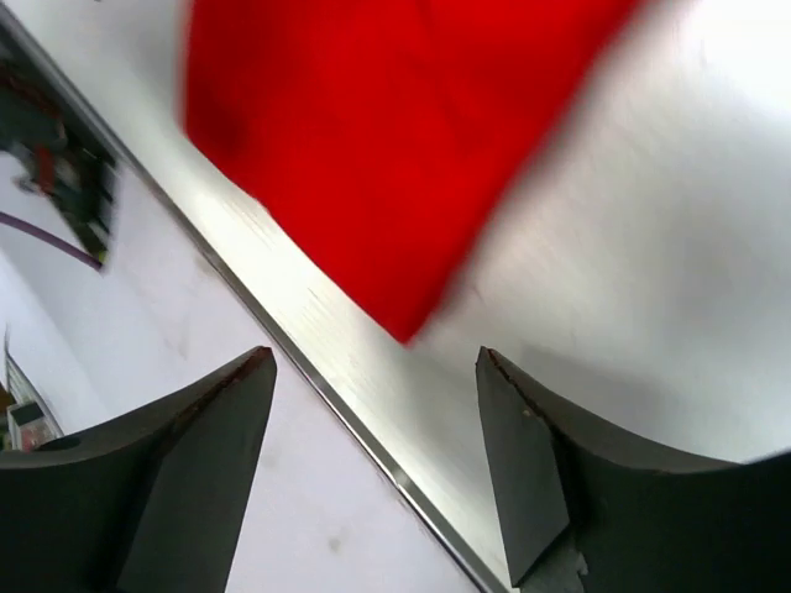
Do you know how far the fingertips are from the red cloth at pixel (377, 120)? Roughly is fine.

3 in

